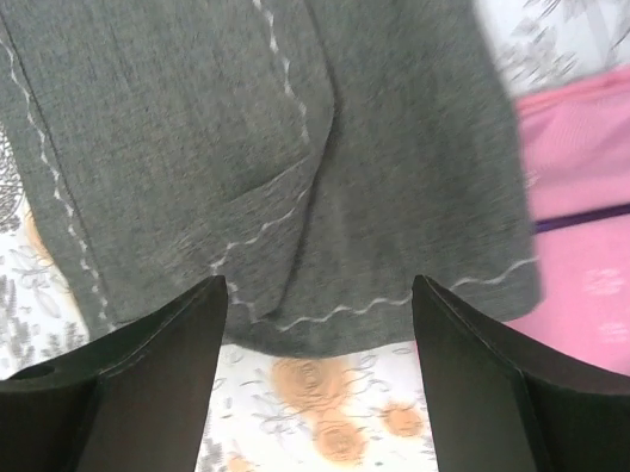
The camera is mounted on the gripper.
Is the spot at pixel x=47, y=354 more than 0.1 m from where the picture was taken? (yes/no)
Yes
